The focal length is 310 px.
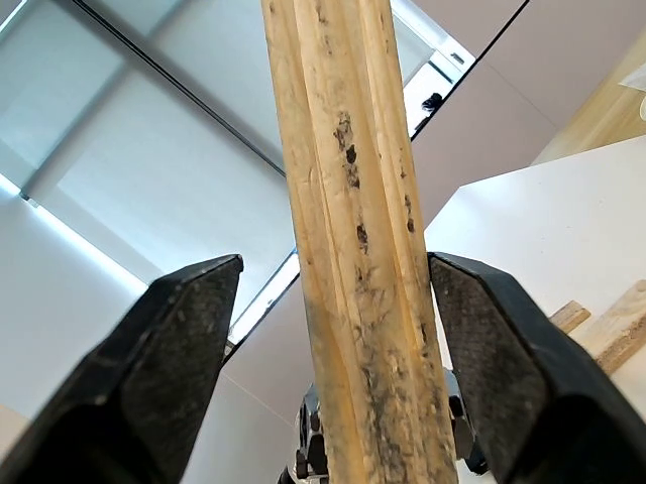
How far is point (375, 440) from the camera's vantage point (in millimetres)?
84

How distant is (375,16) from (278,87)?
0.04 metres

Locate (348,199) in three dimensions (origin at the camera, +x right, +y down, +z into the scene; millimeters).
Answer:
(6, -16, 92)

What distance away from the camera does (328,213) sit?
0.09m

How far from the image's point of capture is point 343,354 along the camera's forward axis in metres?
0.09

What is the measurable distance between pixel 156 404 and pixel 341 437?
0.164ft

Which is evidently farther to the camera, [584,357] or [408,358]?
[408,358]

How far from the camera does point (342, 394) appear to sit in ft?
0.28

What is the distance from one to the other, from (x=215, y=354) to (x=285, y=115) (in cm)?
7.4

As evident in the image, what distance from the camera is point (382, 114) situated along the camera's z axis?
0.313 feet

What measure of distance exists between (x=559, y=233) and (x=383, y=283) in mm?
474

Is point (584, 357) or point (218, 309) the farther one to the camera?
point (218, 309)

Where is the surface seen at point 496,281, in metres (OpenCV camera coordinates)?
(0.037, 0.007, 0.068)

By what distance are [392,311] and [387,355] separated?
0.040ft

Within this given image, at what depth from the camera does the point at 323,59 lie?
3.76 inches

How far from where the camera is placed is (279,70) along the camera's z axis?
9.9 centimetres

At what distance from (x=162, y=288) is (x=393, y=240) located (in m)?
0.06

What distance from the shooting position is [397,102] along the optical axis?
0.10 metres

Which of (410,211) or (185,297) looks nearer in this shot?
(185,297)

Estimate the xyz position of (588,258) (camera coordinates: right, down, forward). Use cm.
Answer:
(30.7, 0.9, 36.3)

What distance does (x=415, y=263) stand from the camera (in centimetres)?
9.0
